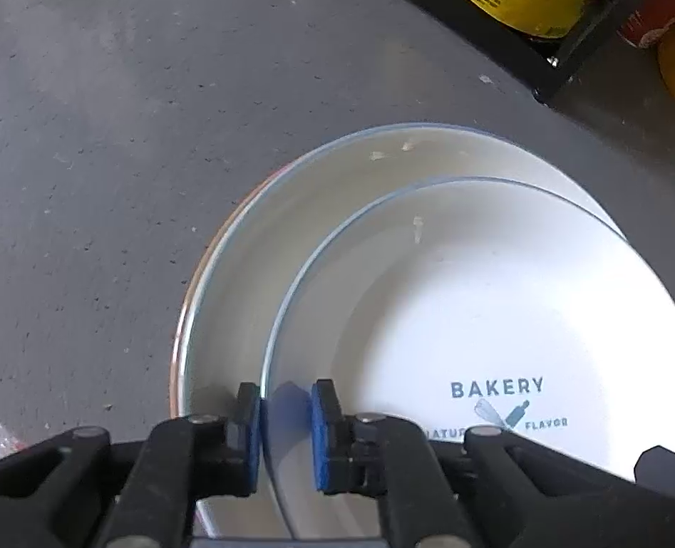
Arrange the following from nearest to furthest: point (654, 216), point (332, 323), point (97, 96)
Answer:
point (332, 323)
point (97, 96)
point (654, 216)

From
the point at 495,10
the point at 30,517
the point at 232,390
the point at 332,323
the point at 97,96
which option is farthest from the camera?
the point at 495,10

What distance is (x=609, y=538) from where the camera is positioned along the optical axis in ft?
0.195

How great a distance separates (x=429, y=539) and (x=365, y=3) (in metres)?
0.283

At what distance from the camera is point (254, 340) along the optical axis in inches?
6.19

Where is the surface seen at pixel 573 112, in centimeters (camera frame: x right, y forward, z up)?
(14.9, 29.9, 9.9)

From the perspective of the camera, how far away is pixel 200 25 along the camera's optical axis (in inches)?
9.41

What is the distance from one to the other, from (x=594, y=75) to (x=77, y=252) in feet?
1.094

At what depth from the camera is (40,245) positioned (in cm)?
18.8

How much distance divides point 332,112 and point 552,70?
133mm

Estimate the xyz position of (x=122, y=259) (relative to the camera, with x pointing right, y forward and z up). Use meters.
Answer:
(-0.084, 0.197, 0.006)

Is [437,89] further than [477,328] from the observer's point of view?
Yes

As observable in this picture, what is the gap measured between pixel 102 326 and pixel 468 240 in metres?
0.141

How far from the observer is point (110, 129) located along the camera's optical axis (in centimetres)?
21.0

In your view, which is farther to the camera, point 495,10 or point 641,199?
point 641,199

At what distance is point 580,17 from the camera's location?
0.250 metres

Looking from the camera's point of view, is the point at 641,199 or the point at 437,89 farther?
the point at 641,199

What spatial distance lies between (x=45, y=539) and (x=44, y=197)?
0.175 meters

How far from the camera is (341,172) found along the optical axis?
0.177 meters

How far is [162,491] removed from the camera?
0.237 feet

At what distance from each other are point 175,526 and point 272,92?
8.31 inches

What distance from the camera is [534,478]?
0.283 feet

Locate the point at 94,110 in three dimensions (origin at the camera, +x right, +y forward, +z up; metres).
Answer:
(-0.106, 0.211, 0.073)
